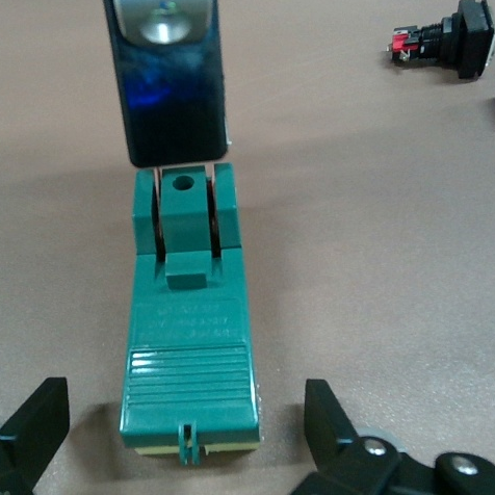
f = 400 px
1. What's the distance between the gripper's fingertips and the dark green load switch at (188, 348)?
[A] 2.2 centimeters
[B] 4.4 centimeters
B
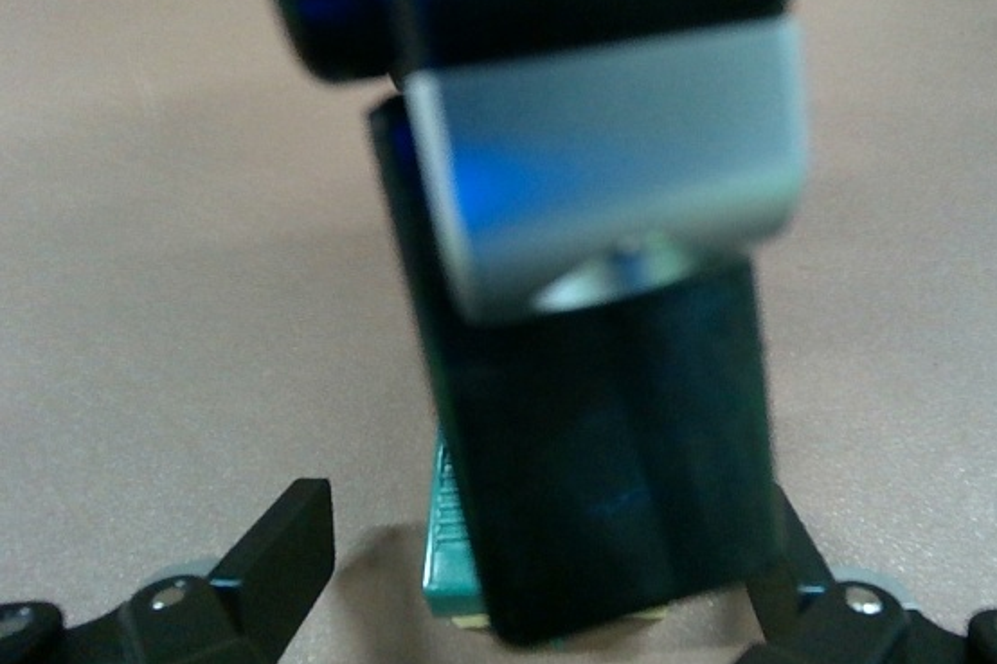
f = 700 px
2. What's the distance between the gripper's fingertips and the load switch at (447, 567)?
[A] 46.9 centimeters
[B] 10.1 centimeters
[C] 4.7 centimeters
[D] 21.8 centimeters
C
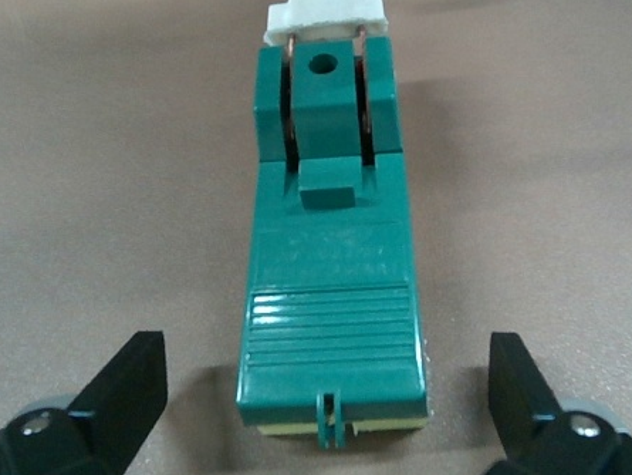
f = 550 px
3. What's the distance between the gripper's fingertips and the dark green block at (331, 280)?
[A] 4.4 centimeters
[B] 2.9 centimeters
A
